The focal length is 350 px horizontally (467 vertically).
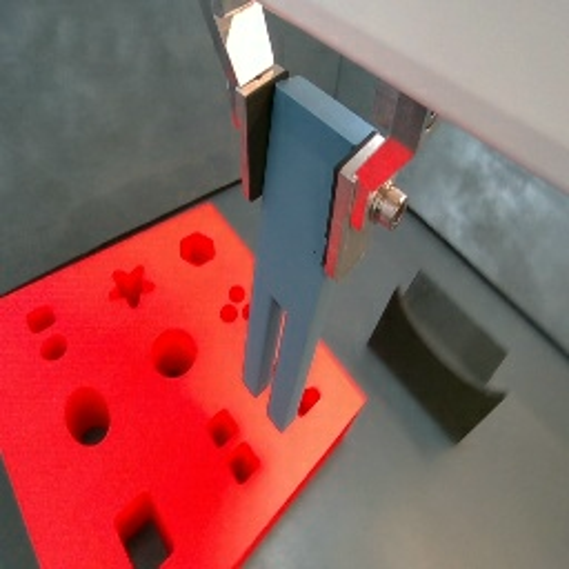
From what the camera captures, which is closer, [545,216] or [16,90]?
[16,90]

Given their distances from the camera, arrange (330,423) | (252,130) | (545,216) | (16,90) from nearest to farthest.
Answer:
(252,130) → (330,423) → (16,90) → (545,216)

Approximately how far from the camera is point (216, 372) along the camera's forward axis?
0.280 m

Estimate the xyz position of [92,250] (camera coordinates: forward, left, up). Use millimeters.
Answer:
(378, 203, 30)

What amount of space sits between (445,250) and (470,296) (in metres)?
0.071

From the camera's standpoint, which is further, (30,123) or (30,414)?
(30,123)

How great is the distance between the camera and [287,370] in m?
0.183

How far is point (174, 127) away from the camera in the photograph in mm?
427

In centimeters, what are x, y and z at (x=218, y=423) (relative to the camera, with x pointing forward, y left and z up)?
(27.2, 4.6, -8.0)

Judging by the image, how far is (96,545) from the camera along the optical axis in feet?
0.667

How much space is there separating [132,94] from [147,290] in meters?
0.188

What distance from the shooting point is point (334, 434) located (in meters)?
0.276

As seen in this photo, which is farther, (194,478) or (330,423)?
(330,423)

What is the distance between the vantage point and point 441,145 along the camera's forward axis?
0.547 m

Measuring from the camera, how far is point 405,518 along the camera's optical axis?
303 millimetres

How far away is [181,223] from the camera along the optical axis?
0.358m

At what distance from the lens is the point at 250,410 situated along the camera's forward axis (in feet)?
0.885

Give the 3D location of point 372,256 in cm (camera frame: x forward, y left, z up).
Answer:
(48.2, -13.1, 3.1)

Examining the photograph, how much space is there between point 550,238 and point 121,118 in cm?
56.5

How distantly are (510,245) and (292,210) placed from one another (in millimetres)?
486

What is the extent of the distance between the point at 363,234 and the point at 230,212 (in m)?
0.353

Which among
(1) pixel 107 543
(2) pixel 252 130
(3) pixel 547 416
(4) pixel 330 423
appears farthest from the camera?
(3) pixel 547 416

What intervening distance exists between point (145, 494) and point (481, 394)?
288 mm
